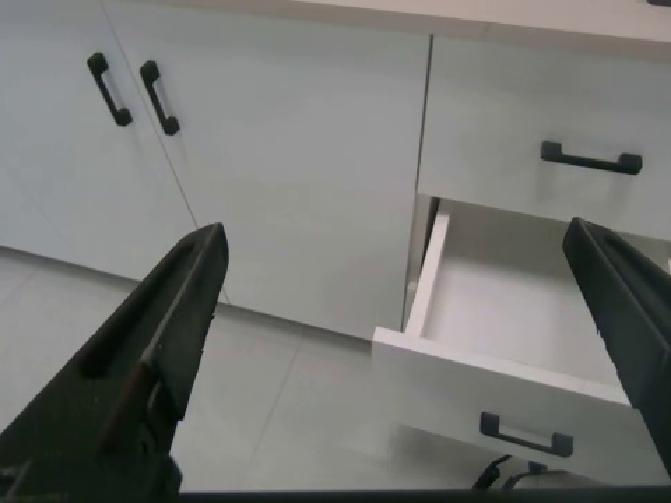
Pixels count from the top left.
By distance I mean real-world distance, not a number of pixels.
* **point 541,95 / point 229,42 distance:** 13.3 in
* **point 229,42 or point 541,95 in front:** point 541,95
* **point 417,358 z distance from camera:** 18.2 in
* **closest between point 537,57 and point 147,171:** point 537,57
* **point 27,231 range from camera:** 39.3 in
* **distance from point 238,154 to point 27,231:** 24.4 in
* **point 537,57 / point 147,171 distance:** 22.5 in
